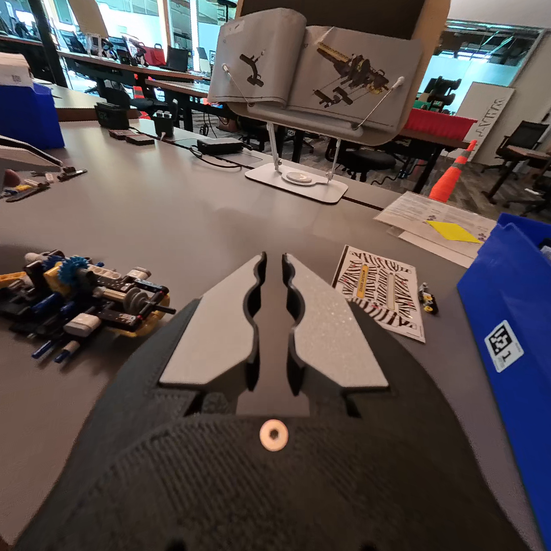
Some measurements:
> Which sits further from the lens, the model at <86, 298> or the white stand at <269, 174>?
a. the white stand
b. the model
a
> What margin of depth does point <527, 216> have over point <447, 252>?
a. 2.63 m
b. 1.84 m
a
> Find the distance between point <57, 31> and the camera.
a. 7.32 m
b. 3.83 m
b
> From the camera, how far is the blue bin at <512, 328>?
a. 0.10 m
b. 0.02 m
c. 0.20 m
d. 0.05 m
c
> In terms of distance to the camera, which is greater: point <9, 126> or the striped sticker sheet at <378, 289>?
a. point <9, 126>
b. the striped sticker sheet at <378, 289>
a
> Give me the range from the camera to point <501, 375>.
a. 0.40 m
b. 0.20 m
b
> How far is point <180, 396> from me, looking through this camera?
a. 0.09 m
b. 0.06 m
b
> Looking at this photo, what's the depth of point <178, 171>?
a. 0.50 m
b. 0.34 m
a
